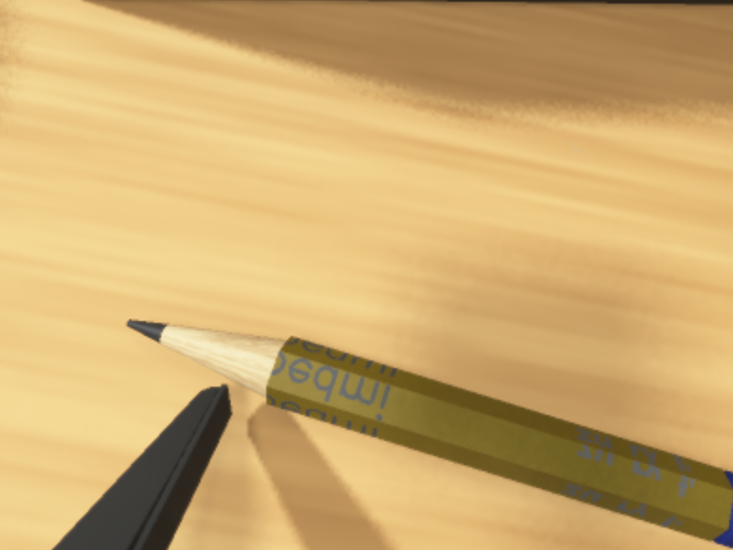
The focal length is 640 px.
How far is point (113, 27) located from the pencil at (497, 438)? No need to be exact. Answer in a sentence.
It's about 10 cm.
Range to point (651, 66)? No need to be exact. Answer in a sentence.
Point (651, 66) sits about 12 cm away.
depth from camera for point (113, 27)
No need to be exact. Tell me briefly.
Approximately 12 cm.
